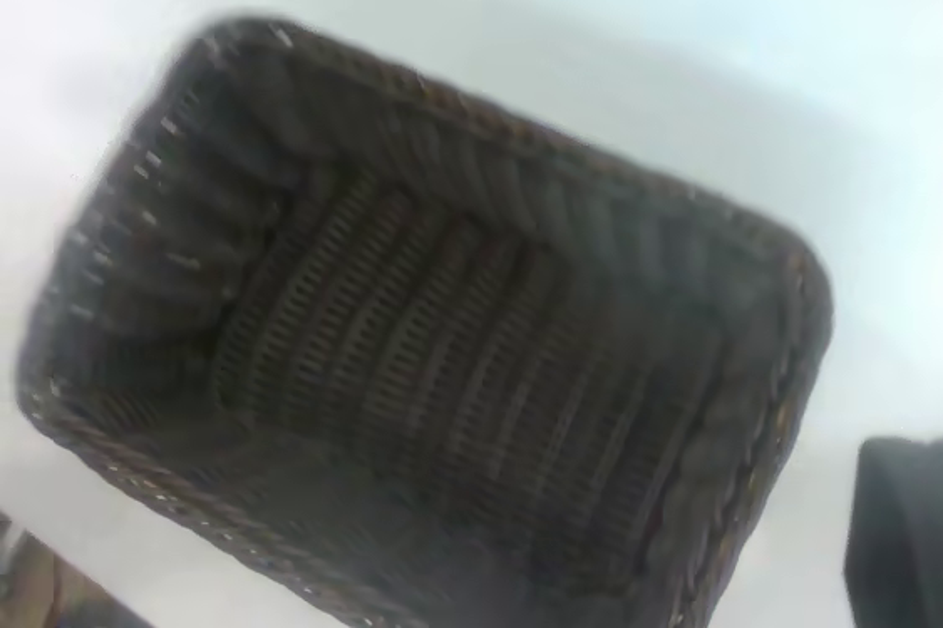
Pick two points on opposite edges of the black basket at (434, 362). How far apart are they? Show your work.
True size ≈ 30.6 cm
Edge pixels: (75, 223), (764, 503)
Size in the image = √((764 − 75)² + (503 − 223)²) = 744 px
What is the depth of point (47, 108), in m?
0.58
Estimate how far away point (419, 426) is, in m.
0.50
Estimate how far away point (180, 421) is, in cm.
47.4
